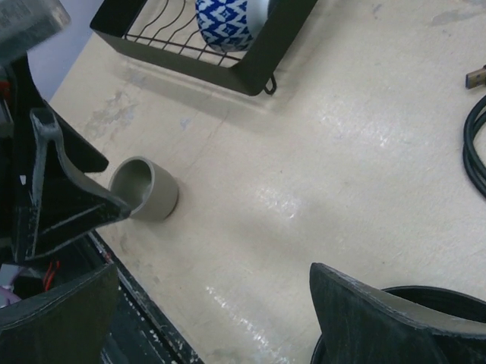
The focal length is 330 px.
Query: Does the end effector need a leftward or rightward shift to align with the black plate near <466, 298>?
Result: Relative to the gripper, the black plate near <466, 298> is on the right.
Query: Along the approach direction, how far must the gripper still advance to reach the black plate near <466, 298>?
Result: Only counting the approach direction, the black plate near <466, 298> is forward of the fingertip plane by 16 millimetres.
